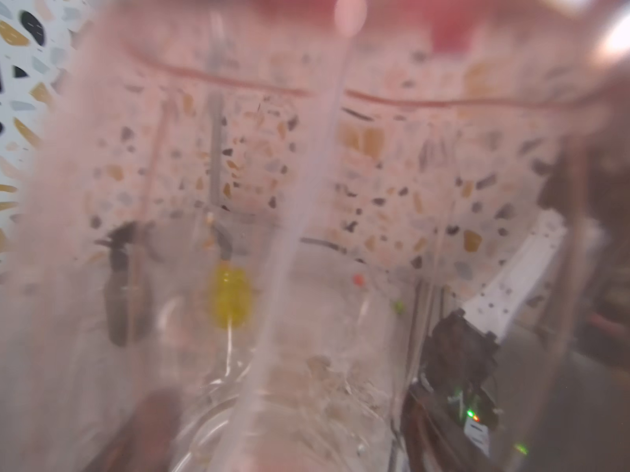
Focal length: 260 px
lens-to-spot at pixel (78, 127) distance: 500 mm
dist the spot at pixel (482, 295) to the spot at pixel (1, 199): 843 mm
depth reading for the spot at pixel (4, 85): 399 mm
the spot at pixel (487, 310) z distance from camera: 429 mm
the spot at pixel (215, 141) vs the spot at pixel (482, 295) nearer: the spot at pixel (482, 295)
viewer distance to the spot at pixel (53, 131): 478 mm
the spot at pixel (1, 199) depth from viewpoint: 429 mm
